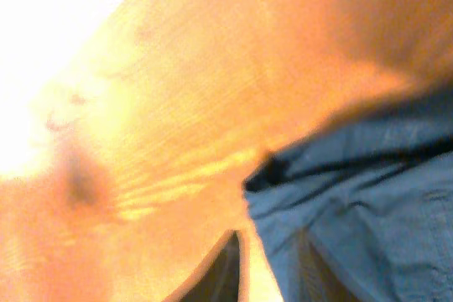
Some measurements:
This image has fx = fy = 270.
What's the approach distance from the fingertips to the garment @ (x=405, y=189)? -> To be level with the garment @ (x=405, y=189), the gripper must still advance 8.0 centimeters.
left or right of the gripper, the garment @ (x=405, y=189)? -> In this image, the garment @ (x=405, y=189) sits on the gripper's right.
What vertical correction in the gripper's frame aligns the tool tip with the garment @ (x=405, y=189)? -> The TCP, moving up or down in gripper coordinates to center on the garment @ (x=405, y=189), needs to go 2.7 centimeters down.
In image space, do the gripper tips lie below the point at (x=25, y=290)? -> No.
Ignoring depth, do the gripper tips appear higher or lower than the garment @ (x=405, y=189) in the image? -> The gripper tips are lower in the image.
